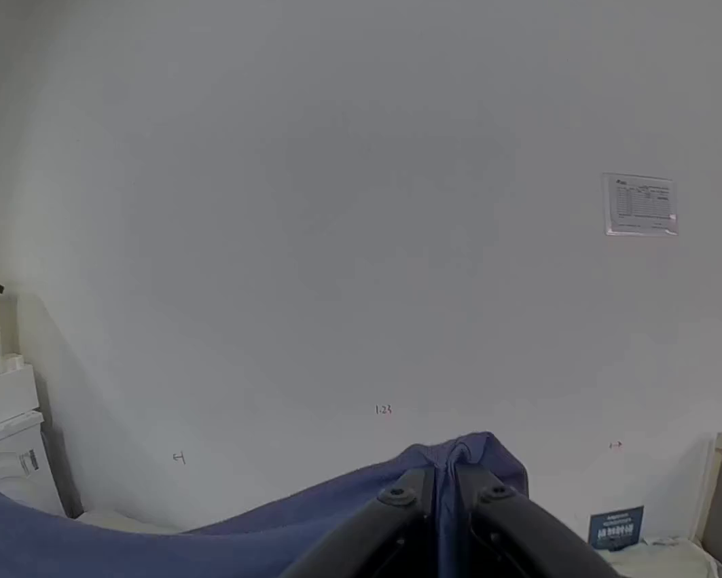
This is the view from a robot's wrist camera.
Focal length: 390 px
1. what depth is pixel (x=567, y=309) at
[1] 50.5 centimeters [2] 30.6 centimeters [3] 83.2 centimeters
3
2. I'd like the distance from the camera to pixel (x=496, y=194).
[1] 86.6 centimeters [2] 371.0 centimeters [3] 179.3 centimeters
1
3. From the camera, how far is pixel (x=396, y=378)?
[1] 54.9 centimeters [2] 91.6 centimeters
2
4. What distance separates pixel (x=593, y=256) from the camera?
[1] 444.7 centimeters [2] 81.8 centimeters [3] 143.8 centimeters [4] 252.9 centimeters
2
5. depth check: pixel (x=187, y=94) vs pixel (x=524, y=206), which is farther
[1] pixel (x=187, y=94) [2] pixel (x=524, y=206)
1
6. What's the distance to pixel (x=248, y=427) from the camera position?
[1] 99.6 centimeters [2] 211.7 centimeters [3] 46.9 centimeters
1
